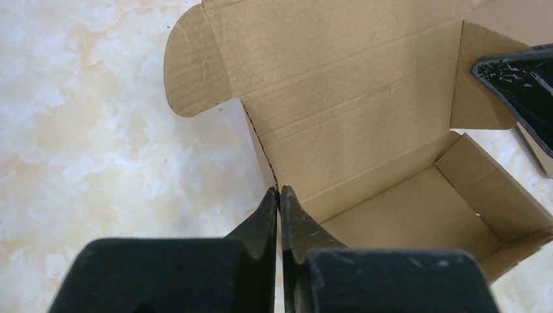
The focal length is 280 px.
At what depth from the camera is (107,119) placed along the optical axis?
0.232 metres

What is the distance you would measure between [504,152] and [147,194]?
1.178ft

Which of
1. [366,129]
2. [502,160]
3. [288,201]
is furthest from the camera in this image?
[502,160]

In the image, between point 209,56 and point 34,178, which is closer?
point 209,56

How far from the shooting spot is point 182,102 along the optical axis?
13.5cm

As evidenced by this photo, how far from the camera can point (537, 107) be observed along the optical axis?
17.2cm

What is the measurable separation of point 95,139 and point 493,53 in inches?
11.88

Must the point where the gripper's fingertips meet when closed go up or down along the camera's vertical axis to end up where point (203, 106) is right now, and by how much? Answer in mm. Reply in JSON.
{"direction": "up", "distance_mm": 44}

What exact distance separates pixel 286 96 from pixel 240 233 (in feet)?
0.318

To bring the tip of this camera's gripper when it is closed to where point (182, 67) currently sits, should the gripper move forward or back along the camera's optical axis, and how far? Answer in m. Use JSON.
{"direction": "back", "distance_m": 0.019}

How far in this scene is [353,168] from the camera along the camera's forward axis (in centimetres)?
21.4

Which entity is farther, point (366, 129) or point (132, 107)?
point (132, 107)

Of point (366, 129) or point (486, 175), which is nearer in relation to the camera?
point (366, 129)

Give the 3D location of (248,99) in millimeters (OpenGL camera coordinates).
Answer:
(-18, 31, -153)

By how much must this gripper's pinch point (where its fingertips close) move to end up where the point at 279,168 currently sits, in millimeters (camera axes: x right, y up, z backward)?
(-1, 11, -34)

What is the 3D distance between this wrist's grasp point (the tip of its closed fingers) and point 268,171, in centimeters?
3.8

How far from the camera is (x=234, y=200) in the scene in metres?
0.240

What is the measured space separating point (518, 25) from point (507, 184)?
227 mm

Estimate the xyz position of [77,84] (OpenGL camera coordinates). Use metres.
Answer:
(-0.169, 0.060, -0.232)

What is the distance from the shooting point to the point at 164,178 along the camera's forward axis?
232mm

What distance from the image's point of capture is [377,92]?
0.618 feet

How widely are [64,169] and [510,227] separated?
14.28 inches

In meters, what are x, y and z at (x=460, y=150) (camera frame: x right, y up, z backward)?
(0.154, 0.005, -0.240)

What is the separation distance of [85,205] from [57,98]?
9.2 cm

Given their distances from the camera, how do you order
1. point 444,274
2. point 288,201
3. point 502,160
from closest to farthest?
1. point 444,274
2. point 288,201
3. point 502,160

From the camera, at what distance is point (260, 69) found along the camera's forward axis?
149mm

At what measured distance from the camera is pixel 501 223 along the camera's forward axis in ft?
0.769
